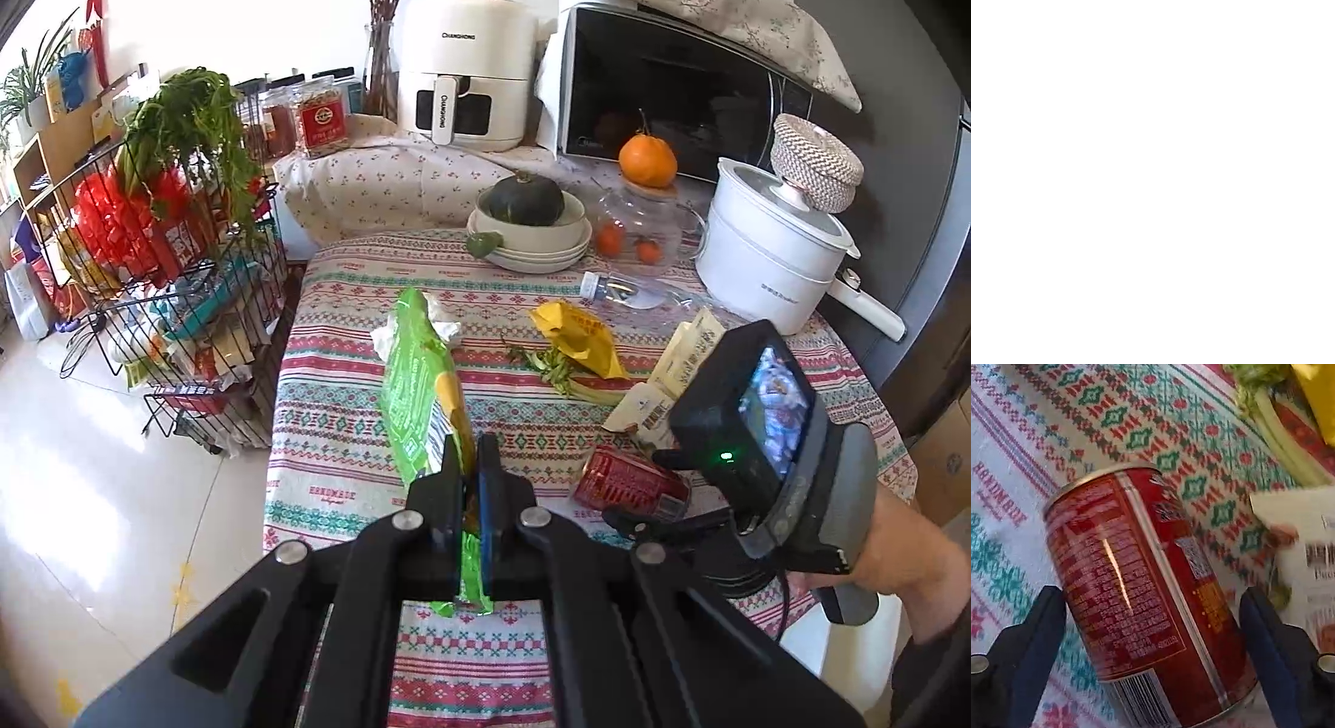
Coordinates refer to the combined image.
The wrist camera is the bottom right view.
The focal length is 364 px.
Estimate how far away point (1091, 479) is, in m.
0.10
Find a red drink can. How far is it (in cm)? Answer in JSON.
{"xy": [1146, 594], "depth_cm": 9.5}
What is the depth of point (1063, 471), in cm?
16.2
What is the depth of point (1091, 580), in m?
0.10
